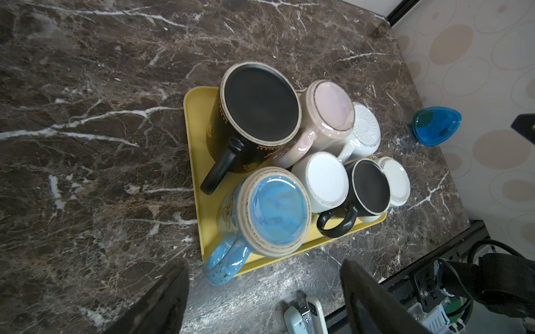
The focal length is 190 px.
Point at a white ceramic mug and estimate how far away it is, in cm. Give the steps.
Pixel: (320, 172)
Edge pixels: (310, 155), (336, 206)
Apparent span = √((336 - 310)² + (206 - 155)²) = 57 px
Real span ≈ 6.7 cm
Depth = focal length × real span / apparent span = 190 × 6.7 / 57 = 22.3 cm
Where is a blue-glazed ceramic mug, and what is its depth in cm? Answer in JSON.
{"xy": [264, 215], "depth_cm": 17.7}
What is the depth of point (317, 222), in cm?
30.9
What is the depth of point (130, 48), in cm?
28.4
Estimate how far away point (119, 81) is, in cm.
26.6
